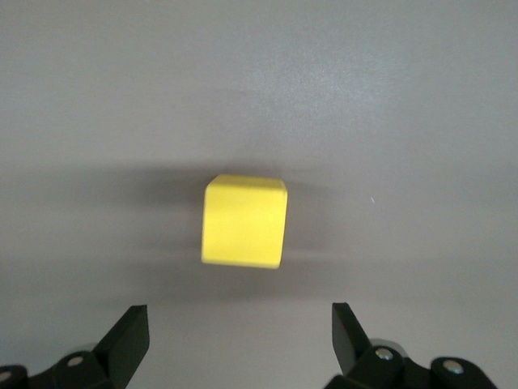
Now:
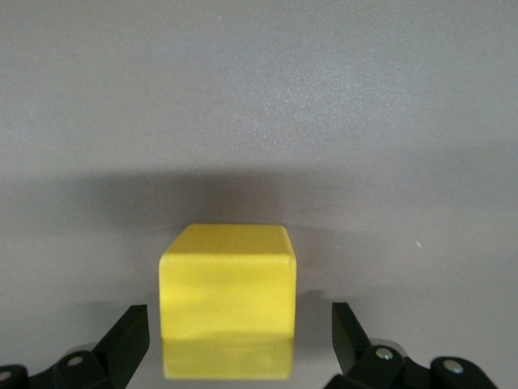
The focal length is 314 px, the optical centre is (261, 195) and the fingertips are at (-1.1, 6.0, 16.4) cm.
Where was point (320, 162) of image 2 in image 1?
[309, 139]
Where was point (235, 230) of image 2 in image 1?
[250, 178]
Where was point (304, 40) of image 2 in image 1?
[304, 55]
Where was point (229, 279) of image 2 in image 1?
[246, 204]
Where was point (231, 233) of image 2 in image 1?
[248, 179]
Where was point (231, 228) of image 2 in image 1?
[247, 179]
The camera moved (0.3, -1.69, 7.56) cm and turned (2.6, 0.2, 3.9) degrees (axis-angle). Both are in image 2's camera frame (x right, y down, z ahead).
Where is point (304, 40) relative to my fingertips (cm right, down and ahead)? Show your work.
Same point in image 1: (304, 55)
Lens distortion: small
Corrected for the turn = (304, 55) rotated by (-2.6, -0.2, -3.9) degrees = (293, 69)
Shift in y = 69 - 40 = 29 px
Pixels from centre = 69 - 195 = -126 px
Depth = (focal length × move down - pixels from centre × move ahead) / shift = (314 × (-1.69) - (-126) × 7.56) / 29 = (-530.66 - (-952.56)) / 29 = 421.9 / 29 = 14.5 cm
Right of the camera = (x - centre x) × depth / focal length = (304 - 261) × 14.5 / 314 = 2.0 cm
Down from the camera = (y - centre y) × depth / focal length = (40 - 195) × 14.5 / 314 = -7.2 cm
Offset = (right, down, depth) - fingertips = (2.0, -7.2, 14.5) - (-1.1, 6.0, 16.4) = (3.1, -13.2, -1.9) cm
Between the fingers? no
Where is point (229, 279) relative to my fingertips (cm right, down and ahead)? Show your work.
Same point in image 1: (246, 204)
Lens distortion: small
Corrected for the turn = (246, 204) rotated by (-2.6, -0.2, -3.9) degrees = (246, 219)
Shift in y = 219 - 279 = -60 px
Pixels from centre = 219 - 195 = 24 px
Depth = (focal length × move down - pixels from centre × move ahead) / shift = (314 × (-1.69) - 24 × 7.56) / (-60) = (-530.66 - 181.44) / (-60) = -712.1 / (-60) = 11.9 cm
Right of the camera = (x - centre x) × depth / focal length = (229 - 261) × 11.9 / 314 = -1.2 cm
Down from the camera = (y - centre y) × depth / focal length = (279 - 195) × 11.9 / 314 = 3.2 cm
Offset = (right, down, depth) - fingertips = (-1.2, 3.2, 11.9) - (-1.1, 6.0, 16.4) = (-0.1, -2.8, -4.5) cm
Between the fingers? no
